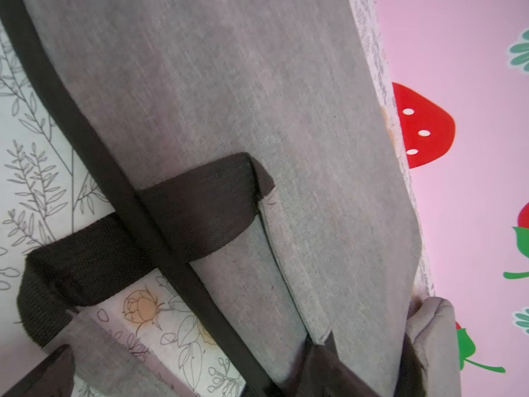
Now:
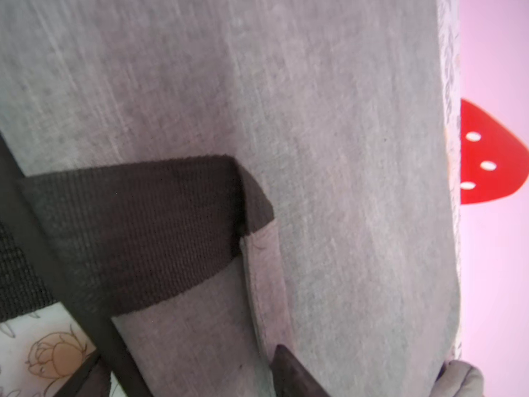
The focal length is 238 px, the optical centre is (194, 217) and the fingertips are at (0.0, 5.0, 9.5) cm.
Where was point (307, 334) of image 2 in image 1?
[310, 260]
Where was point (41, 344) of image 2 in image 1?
[130, 299]
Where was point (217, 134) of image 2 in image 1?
[232, 140]
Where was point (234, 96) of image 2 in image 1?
[238, 115]
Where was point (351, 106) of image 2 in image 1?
[306, 100]
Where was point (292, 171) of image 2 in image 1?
[280, 153]
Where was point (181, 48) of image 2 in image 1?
[205, 96]
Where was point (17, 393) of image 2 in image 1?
[120, 334]
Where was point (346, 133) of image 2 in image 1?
[307, 119]
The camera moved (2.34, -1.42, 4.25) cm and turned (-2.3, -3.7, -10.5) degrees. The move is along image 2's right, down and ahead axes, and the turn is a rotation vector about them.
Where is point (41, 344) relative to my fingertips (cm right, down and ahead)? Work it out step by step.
Same point in image 1: (130, 299)
Lens distortion: small
Corrected for the turn = (130, 299) rotated by (2.3, 3.7, 10.5) degrees = (134, 276)
Shift in x = 134 − 41 = 93 px
Pixels from centre = 134 − 194 = -60 px
Depth = (focal length × move right − pixels from centre × move ahead) ÷ shift = (238 × 2.34 − (-60) × 4.25) ÷ 93 = (556.92 − (-255)) ÷ 93 = 811.92 ÷ 93 = 8.7 cm
Right of the camera ≈ -5.6 cm
Down from the camera ≈ 4.4 cm
Offset = (right, down, depth) − fingertips = (-5.6, 4.4, 8.7) − (0.0, 5.0, 9.5) = (-5.6, -0.6, -0.8) cm
Between the fingers? no
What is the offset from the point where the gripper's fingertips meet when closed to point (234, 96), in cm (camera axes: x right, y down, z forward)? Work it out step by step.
Same point in image 1: (238, 115)
Lens distortion: small, but non-square pixels can throw off triangulation
Depth by eye ≈ 9.4 cm
Right of the camera ≈ 1.6 cm
Down from the camera ≈ -4.5 cm
Offset = (right, down, depth) − fingertips = (1.6, -4.5, 9.4) − (0.0, 5.0, 9.5) = (1.6, -9.5, -0.1) cm
Between the fingers? no
